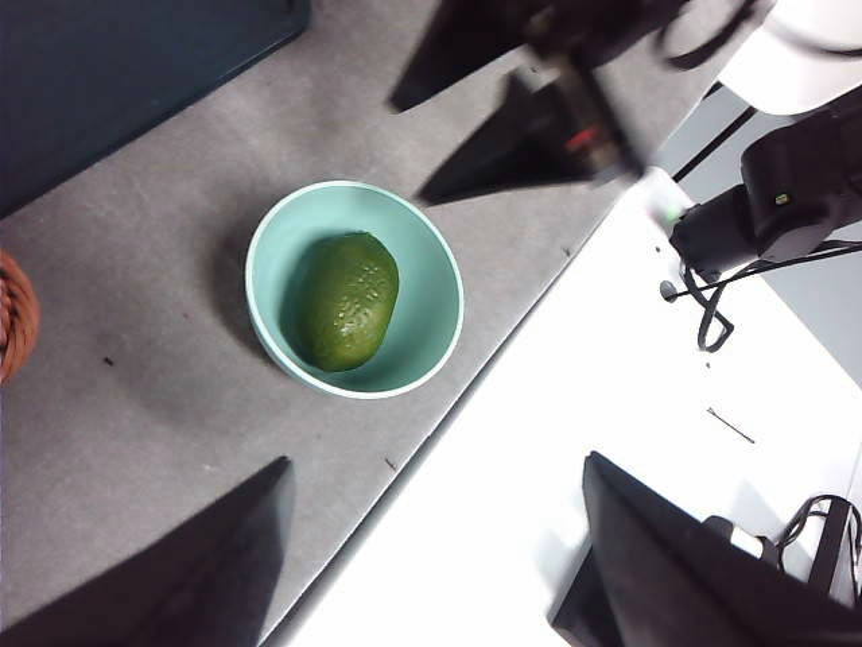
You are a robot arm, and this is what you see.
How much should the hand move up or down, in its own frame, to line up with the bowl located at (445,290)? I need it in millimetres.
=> down 35 millimetres
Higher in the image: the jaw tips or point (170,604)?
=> the jaw tips
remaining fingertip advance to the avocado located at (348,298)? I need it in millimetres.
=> 200 millimetres
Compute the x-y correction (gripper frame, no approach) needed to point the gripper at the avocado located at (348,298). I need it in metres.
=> left 0.050 metres; down 0.029 metres
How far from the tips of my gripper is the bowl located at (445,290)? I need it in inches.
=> 9.3 inches
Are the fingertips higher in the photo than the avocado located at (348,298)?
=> no
